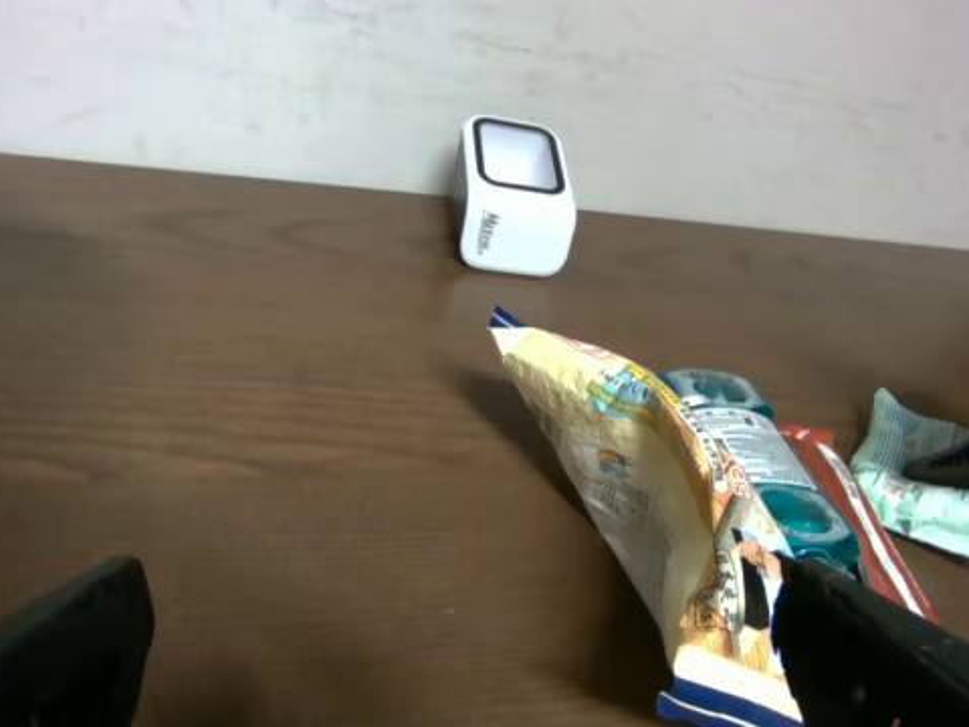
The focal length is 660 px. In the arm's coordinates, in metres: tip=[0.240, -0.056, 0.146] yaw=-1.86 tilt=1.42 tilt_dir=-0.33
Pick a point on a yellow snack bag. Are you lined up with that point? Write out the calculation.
Yellow snack bag: pixel (681, 515)
Going straight down, the gripper lands: below the picture
Offset right in the picture ≈ 0.103 m
Offset up in the picture ≈ 0.106 m
Picture right, in the arm's axes = (cos(yaw), sin(yaw)) = (cos(-1.86), sin(-1.86)) = (-0.285, -0.958)
Picture up, in the arm's axes = (-sin(yaw), cos(yaw)) = (0.958, -0.285)
Move = offset right * picture right + offset up * picture up = 0.103 * (-0.285, -0.958) + 0.106 * (0.958, -0.285) = (0.072, -0.129) m
Target = tip + move = (0.240, -0.056) + (0.072, -0.129) = (0.312, -0.185) m
Length of the move = sqrt(0.072^2 + (-0.129)^2) = 0.148 m
Lined up (within 0.02 m)? 0.148 >= 0.02, so no
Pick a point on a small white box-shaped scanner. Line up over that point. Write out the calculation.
Small white box-shaped scanner: pixel (515, 200)
Going straight down, the gripper lands: below the picture
Offset right in the picture ≈ 0.065 m
Offset up in the picture ≈ 0.418 m
Picture right, in the arm's axes = (cos(yaw), sin(yaw)) = (cos(-1.86), sin(-1.86)) = (-0.285, -0.958)
Picture up, in the arm's axes = (-sin(yaw), cos(yaw)) = (0.958, -0.285)
Move = offset right * picture right + offset up * picture up = 0.065 * (-0.285, -0.958) + 0.418 * (0.958, -0.285) = (0.382, -0.181) m
Target = tip + move = (0.240, -0.056) + (0.382, -0.181) = (0.622, -0.237) m
Length of the move = sqrt(0.382^2 + (-0.181)^2) = 0.423 m
Lined up to begin with (within 0.02 m)? 0.423 >= 0.02, so no
